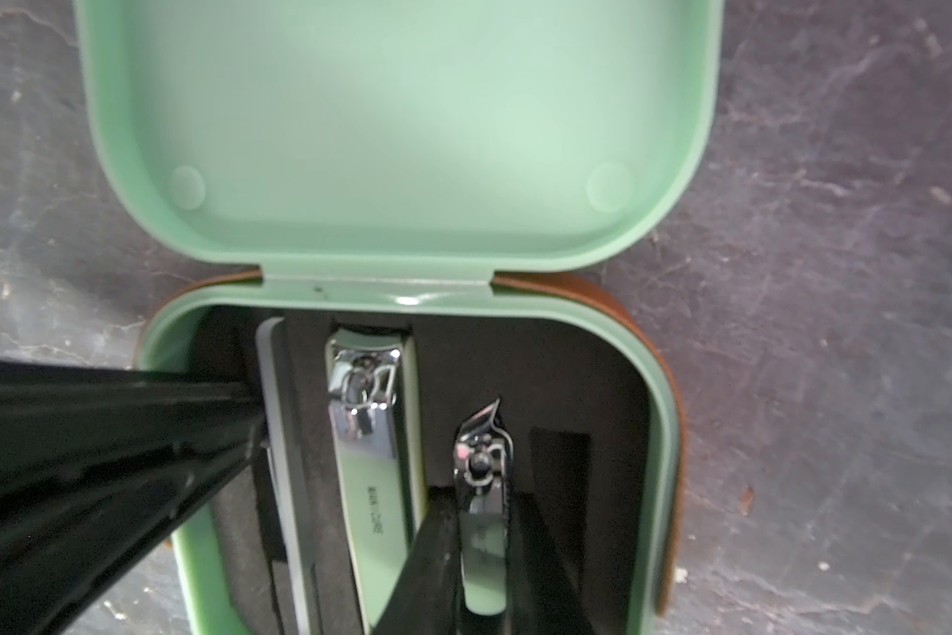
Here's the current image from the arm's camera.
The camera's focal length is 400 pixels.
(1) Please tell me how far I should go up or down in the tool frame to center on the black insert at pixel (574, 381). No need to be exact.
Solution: 3 cm up
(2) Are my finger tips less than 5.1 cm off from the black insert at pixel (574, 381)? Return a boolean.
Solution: True
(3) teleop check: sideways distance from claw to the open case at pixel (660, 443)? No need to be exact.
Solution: 3 cm right
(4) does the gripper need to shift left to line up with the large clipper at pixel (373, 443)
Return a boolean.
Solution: True
